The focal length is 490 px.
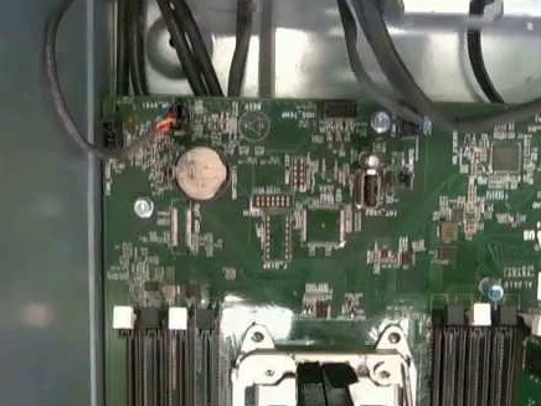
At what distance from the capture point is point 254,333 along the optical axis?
0.666ft

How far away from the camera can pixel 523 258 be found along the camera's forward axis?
7.81 inches

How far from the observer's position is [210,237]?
200 millimetres

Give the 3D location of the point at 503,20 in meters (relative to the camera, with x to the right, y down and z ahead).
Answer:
(0.057, -0.045, 0.117)

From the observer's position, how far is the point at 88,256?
0.195m

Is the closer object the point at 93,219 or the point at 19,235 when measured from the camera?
the point at 19,235

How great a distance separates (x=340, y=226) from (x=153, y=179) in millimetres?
78

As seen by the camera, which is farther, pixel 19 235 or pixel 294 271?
pixel 294 271

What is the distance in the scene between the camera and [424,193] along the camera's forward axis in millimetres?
198

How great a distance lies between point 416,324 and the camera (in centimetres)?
20.1

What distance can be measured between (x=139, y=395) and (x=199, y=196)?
0.085m

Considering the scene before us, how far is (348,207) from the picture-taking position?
0.199 meters

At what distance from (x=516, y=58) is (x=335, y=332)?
139 millimetres

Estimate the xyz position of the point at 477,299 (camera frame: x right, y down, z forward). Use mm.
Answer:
(85, 40, 200)

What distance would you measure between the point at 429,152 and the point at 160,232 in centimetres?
11.3

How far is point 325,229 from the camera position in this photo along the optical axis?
19.9cm

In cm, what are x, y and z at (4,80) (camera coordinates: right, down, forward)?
(-7.1, -3.3, 13.3)

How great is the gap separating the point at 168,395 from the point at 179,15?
0.509 feet

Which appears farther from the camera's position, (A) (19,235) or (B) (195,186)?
(B) (195,186)

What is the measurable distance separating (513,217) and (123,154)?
0.156m

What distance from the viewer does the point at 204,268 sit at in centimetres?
20.1
